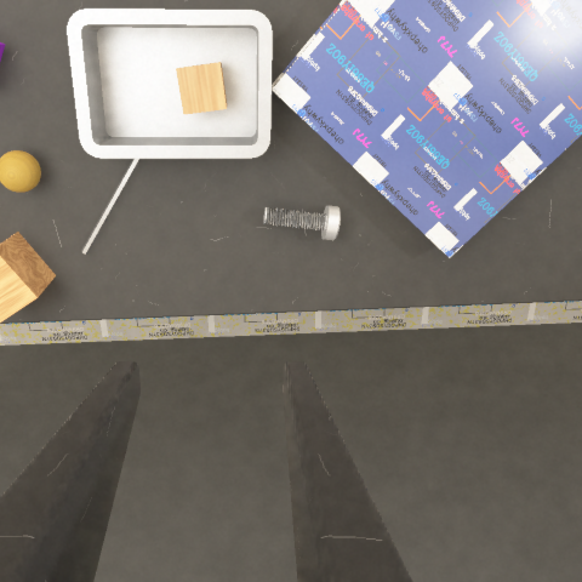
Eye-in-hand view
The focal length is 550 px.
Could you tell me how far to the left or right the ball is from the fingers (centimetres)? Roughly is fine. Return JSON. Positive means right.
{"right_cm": -13}
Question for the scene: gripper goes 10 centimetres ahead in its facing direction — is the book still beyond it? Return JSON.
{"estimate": true}
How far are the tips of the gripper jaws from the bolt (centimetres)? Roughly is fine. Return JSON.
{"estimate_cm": 23}
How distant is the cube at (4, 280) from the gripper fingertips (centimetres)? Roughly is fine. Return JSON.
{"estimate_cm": 25}
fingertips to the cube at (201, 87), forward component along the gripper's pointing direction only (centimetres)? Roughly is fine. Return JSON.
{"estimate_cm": 21}
